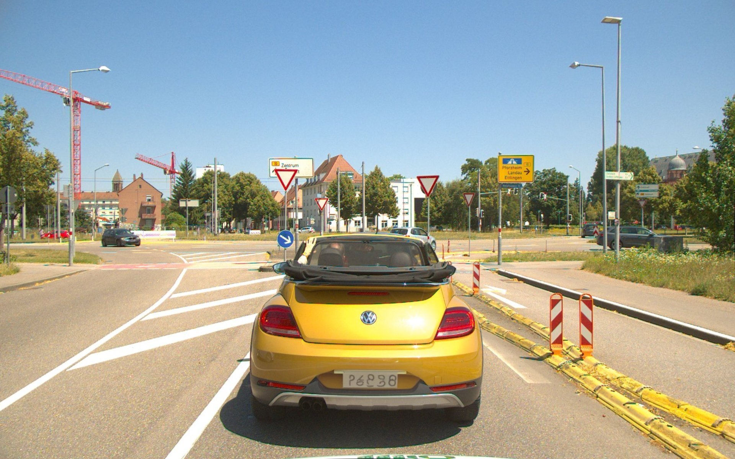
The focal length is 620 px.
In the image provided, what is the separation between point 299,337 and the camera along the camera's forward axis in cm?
431

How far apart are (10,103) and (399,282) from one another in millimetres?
38035

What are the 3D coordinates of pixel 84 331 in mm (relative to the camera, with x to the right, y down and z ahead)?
(-4429, 1541, 9455)

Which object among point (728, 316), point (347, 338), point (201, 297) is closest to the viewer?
point (347, 338)

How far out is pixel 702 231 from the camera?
80.1ft

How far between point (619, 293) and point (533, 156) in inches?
504

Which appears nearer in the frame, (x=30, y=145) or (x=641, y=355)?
(x=641, y=355)

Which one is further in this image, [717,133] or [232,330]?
[717,133]

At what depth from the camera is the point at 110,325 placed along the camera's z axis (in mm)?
10004

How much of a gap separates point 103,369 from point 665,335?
7650mm

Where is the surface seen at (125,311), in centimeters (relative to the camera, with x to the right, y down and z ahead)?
(-471, 155, 1172)

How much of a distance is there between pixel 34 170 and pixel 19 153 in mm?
1260

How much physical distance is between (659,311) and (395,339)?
823 cm

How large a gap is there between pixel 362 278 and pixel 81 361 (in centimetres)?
426

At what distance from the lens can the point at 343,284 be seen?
4.49m

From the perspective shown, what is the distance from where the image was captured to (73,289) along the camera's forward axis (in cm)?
1679

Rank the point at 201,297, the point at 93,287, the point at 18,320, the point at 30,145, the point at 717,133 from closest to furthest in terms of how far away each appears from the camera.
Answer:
the point at 18,320, the point at 201,297, the point at 93,287, the point at 717,133, the point at 30,145

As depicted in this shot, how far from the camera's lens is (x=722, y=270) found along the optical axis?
618 inches

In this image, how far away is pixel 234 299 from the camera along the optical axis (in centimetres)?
1321

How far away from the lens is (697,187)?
78.9ft

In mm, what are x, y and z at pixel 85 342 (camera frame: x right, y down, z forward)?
(-3983, 1541, 8534)

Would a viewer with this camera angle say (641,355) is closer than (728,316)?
Yes

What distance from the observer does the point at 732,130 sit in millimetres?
23750
